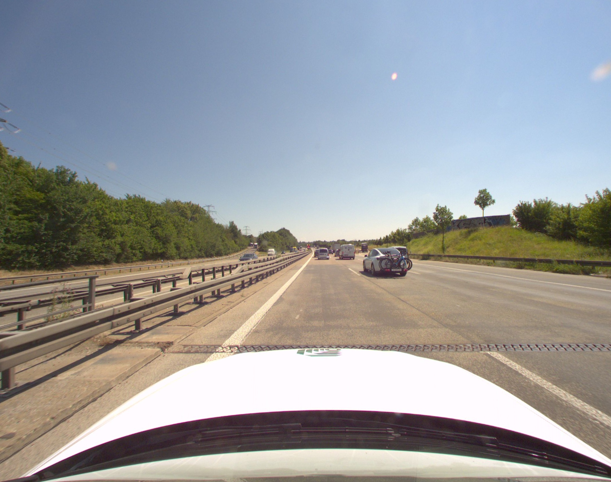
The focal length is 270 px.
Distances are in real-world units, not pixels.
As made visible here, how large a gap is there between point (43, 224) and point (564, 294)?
39.0 metres

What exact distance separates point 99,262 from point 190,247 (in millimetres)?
33268

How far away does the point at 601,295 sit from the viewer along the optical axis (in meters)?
7.75

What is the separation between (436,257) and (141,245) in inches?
1784

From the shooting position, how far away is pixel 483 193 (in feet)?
131

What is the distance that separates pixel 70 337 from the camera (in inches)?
129

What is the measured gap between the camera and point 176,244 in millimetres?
61035

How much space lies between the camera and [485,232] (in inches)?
1388

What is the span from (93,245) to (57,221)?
17.4ft

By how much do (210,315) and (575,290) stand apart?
38.3ft

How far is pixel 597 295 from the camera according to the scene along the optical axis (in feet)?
25.6

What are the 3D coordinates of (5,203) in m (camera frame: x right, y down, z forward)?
(-27.27, -3.30, 25.86)

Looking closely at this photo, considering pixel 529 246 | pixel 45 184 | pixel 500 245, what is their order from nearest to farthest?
pixel 529 246 → pixel 500 245 → pixel 45 184

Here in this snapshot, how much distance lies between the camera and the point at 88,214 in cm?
3117

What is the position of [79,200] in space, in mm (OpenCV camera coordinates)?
(-24971, -4391, 31159)

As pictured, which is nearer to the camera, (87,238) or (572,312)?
(572,312)

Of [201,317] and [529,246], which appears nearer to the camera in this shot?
[201,317]

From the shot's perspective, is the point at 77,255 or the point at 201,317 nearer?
the point at 201,317

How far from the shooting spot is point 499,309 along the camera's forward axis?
20.5 ft

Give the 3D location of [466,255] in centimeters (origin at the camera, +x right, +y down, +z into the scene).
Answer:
(1612, 146, 2632)

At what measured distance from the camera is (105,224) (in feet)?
123

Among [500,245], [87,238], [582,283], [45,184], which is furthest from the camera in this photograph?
[87,238]

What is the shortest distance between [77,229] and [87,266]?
5023 mm
